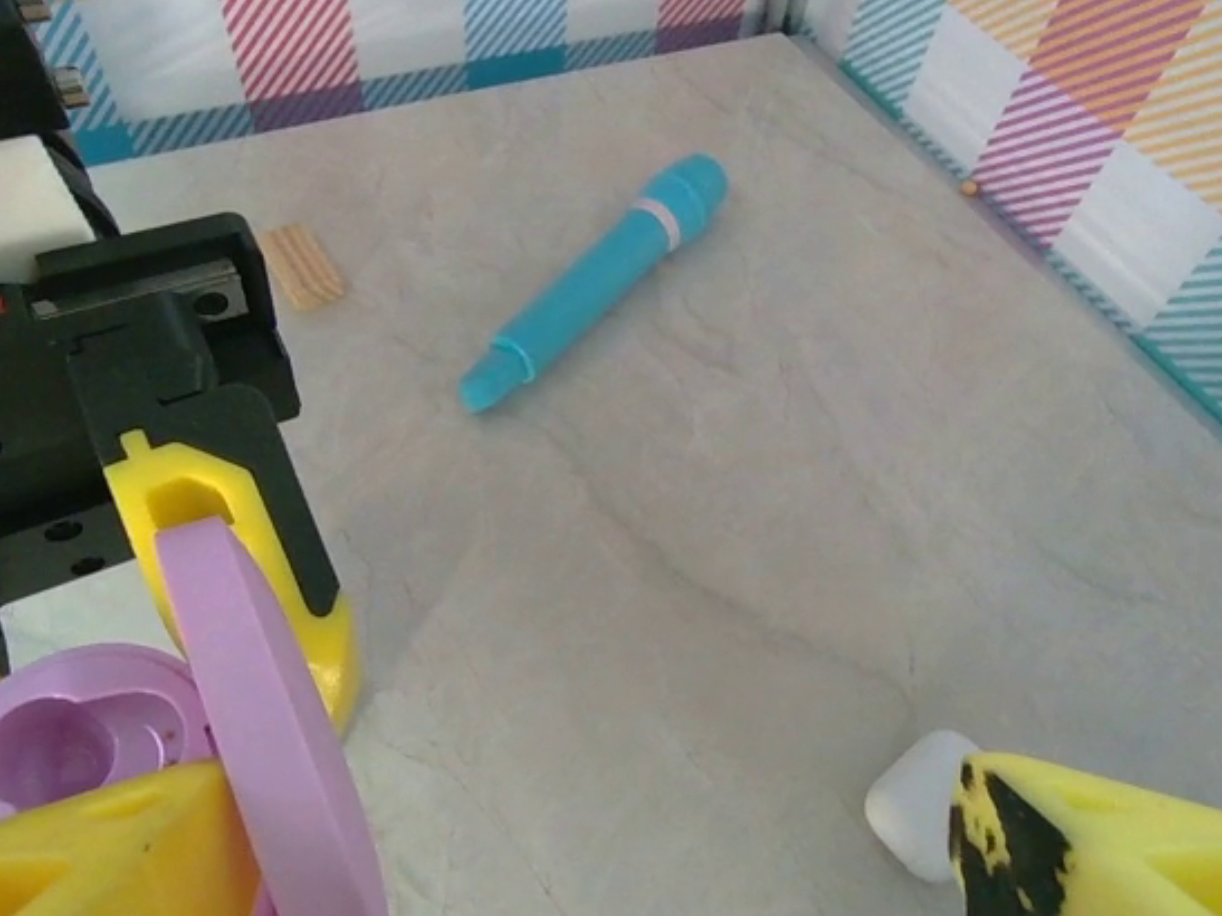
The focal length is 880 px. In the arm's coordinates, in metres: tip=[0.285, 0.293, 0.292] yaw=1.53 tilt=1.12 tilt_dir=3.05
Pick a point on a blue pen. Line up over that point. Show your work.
Blue pen: at (593, 282)
Where the gripper would land: below the image
Offset right in the image: about 0.021 m
Offset up in the image: about 0.363 m
Image right, in the arm's axes = (cos(yaw), sin(yaw)) = (cos(1.53), sin(1.53)) = (0.041, 0.999)
Image up, in the arm's axes = (-sin(yaw), cos(yaw)) = (-0.999, 0.041)
Move = offset right * image right + offset up * image up = 0.021 * (0.041, 0.999) + 0.363 * (-0.999, 0.041) = (-0.362, 0.036) m
Target = tip + move = (0.285, 0.293) + (-0.362, 0.036) = (-0.077, 0.329) m
Length of the move = sqrt((-0.362)^2 + 0.036^2) = 0.364 m
Lined up before moving (within 0.02 m)? 0.364 >= 0.02, so no
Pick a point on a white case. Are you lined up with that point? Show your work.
White case: at (914, 798)
Where the gripper would land: below the image
Offset right in the image: about 0.155 m
Offset up in the image: about 0.081 m
Image right, in the arm's axes = (cos(yaw), sin(yaw)) = (cos(1.53), sin(1.53)) = (0.041, 0.999)
Image up, in the arm's axes = (-sin(yaw), cos(yaw)) = (-0.999, 0.041)
Move = offset right * image right + offset up * image up = 0.155 * (0.041, 0.999) + 0.081 * (-0.999, 0.041) = (-0.075, 0.158) m
Target = tip + move = (0.285, 0.293) + (-0.075, 0.158) = (0.210, 0.451) m
Length of the move = sqrt((-0.075)^2 + 0.158^2) = 0.175 m
Lined up (within 0.02 m)? 0.175 >= 0.02, so no
